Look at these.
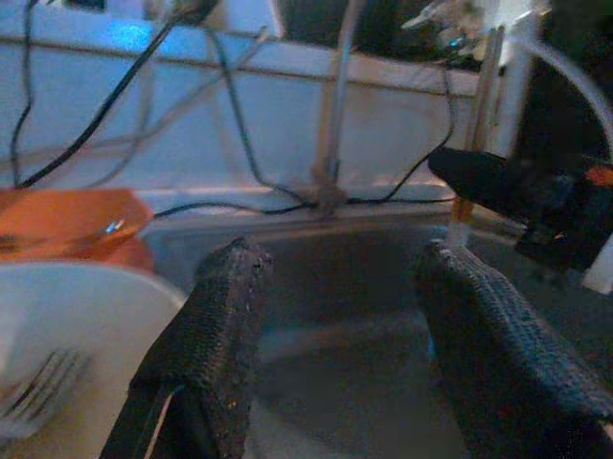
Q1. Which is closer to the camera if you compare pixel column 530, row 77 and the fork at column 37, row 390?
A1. The fork at column 37, row 390

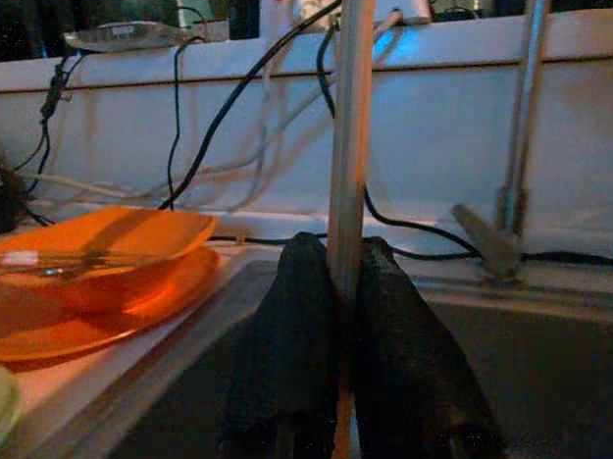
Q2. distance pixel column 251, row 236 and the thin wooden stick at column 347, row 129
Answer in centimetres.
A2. 41.6 centimeters

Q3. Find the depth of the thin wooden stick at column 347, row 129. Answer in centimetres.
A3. 7.9 centimeters

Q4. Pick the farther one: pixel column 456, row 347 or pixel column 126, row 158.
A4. Pixel column 126, row 158

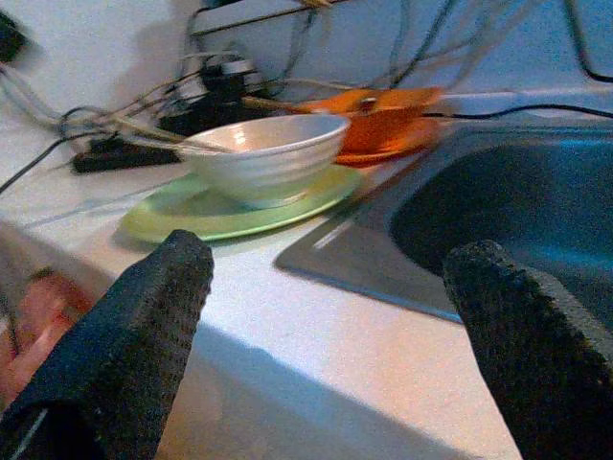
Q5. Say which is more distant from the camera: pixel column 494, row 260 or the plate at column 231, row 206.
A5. The plate at column 231, row 206

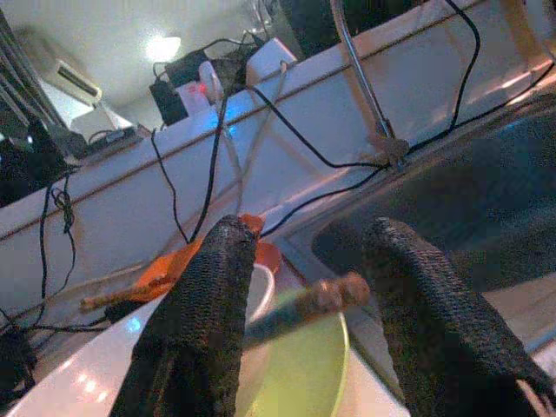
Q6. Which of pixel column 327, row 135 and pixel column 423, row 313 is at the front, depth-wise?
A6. Pixel column 423, row 313

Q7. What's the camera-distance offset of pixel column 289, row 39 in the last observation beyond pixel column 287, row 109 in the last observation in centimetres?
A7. 9.8 centimeters

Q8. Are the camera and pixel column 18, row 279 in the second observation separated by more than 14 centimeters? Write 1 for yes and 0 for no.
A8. 1

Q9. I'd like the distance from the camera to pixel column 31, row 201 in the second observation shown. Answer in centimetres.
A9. 57.6 centimeters

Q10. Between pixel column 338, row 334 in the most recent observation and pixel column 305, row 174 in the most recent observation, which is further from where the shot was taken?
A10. Pixel column 305, row 174 in the most recent observation

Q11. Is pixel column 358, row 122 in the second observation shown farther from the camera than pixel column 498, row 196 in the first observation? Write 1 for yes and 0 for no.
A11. 0

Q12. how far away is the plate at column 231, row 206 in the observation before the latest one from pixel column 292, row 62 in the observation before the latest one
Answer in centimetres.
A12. 47.6 centimeters

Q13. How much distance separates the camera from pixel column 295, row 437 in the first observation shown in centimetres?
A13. 41.5 centimeters

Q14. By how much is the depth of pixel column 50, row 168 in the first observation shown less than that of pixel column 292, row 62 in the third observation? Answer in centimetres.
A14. 34.9 centimeters

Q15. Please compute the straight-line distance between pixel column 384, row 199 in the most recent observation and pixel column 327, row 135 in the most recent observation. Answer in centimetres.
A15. 14.8 centimeters

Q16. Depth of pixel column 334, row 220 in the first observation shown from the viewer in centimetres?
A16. 57.2 centimeters

